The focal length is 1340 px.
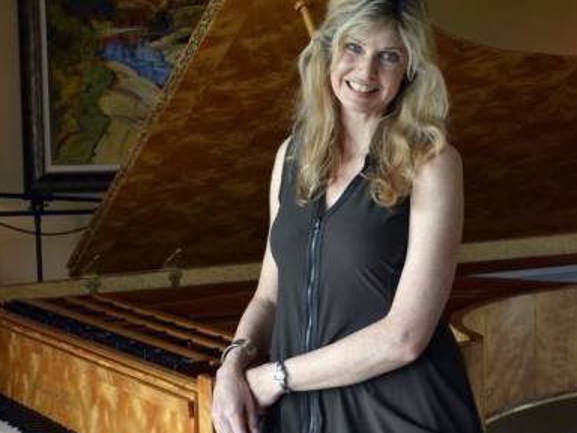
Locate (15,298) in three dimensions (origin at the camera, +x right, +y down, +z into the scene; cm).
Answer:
(-68, 20, 336)

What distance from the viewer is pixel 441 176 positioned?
1925 millimetres

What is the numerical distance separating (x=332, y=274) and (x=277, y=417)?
26cm

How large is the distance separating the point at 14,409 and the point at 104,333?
283 millimetres

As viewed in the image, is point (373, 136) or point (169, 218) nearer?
point (373, 136)

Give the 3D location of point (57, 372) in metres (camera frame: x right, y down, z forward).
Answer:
(-0.48, 0.33, 2.80)

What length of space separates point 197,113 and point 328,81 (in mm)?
1069

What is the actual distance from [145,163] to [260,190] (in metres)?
0.44

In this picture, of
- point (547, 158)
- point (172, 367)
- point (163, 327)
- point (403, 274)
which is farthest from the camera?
point (547, 158)

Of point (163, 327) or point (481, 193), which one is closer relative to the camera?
point (163, 327)

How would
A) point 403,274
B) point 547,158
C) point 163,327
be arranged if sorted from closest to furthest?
point 403,274
point 163,327
point 547,158

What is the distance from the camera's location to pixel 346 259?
1952 millimetres

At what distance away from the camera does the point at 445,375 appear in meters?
1.98

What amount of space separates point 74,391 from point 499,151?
1659mm

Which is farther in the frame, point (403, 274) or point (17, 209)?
point (17, 209)

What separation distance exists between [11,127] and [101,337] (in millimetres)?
1933

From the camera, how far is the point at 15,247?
4597 mm

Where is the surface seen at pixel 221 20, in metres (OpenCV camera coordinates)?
(-0.14, -0.40, 2.77)

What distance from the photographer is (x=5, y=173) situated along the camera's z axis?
180 inches

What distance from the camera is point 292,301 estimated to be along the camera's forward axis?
2.01 meters

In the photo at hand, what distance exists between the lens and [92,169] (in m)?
4.66

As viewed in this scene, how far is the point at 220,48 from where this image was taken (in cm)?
286

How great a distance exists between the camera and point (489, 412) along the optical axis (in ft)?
10.2
